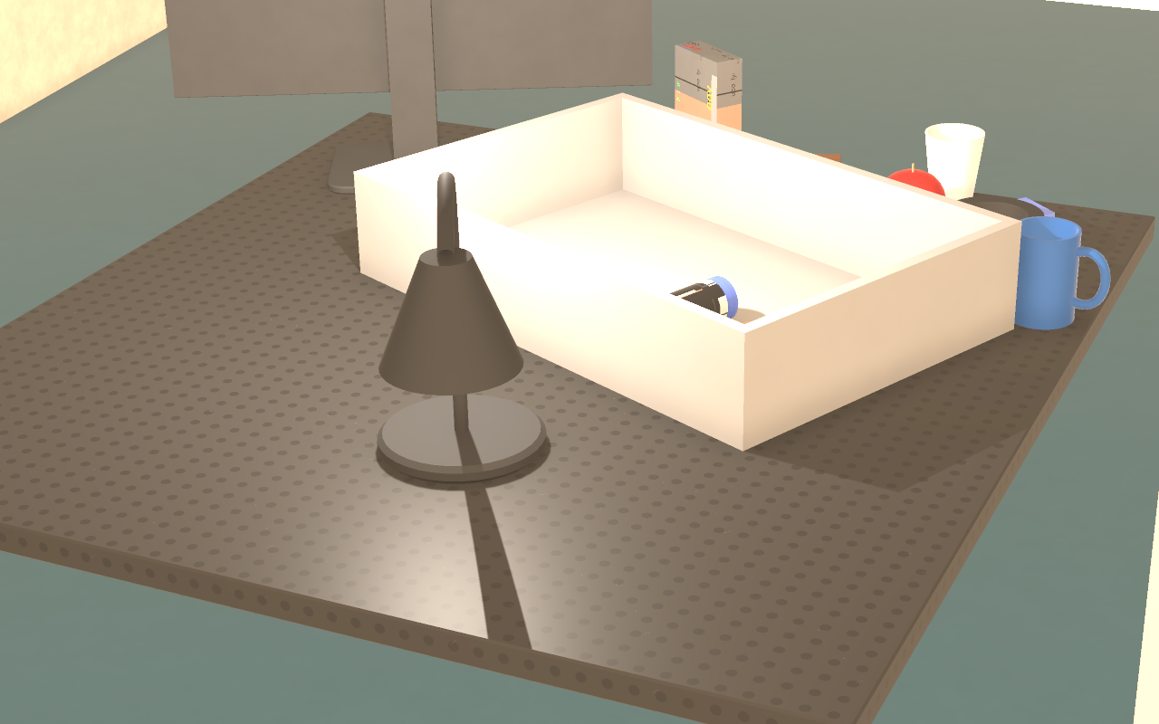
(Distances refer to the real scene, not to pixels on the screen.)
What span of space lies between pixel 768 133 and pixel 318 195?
3146mm

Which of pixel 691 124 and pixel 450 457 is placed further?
pixel 691 124

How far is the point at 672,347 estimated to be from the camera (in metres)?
1.990

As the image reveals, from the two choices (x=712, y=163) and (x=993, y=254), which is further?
(x=712, y=163)

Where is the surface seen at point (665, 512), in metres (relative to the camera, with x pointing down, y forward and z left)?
(0.132, 1.854, -0.076)

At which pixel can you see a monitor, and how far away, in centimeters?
(403, 55), 258.0 centimeters

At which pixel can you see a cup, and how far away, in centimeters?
(954, 157), 248.4 centimeters

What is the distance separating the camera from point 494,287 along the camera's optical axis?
2.179 meters

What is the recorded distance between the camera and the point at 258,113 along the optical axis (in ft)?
19.177

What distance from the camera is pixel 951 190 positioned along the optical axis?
250.7 cm

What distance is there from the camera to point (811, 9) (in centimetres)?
669.3

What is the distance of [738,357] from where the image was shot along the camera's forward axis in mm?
1922

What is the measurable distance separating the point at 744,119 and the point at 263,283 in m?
3.508

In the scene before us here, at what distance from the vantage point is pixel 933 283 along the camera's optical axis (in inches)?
81.67

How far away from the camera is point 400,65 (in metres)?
2.585

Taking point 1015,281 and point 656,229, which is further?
point 656,229

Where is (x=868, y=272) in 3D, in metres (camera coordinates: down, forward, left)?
(-0.098, 2.310, -0.316)

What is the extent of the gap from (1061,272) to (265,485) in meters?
0.843

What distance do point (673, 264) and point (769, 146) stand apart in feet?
0.563
